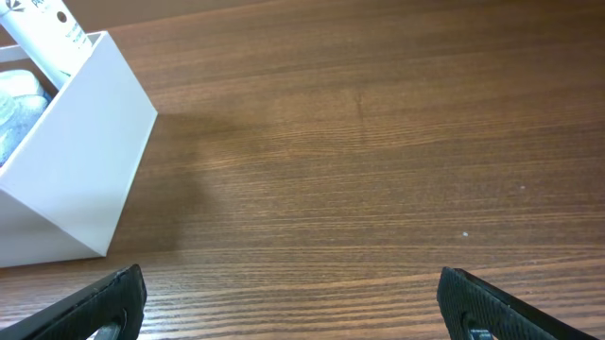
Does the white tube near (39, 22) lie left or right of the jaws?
Left

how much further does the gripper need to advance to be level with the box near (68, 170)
13.1 centimeters

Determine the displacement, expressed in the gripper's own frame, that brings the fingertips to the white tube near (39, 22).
20.0 centimeters to the left, 7.7 centimeters up and 18.4 centimeters forward

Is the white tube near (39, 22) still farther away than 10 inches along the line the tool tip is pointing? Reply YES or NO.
NO

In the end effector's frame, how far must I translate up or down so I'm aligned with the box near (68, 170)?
2.3 centimeters down

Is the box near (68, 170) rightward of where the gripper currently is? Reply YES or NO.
NO

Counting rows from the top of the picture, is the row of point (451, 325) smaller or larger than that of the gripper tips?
Larger

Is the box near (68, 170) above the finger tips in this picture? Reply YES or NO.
YES

